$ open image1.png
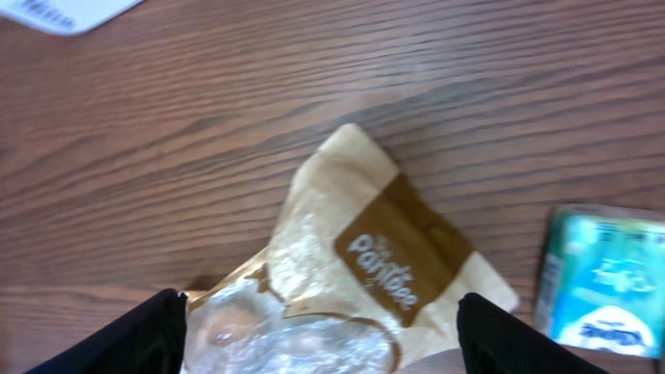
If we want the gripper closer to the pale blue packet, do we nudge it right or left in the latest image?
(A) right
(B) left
A
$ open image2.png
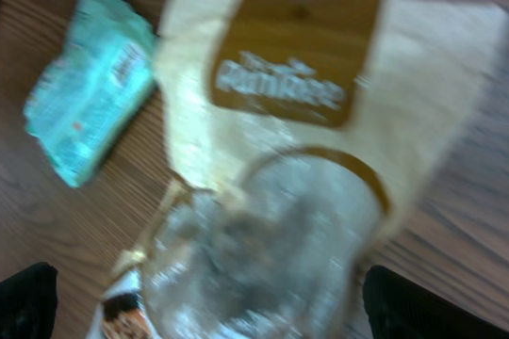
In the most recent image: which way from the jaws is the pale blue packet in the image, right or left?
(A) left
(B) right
A
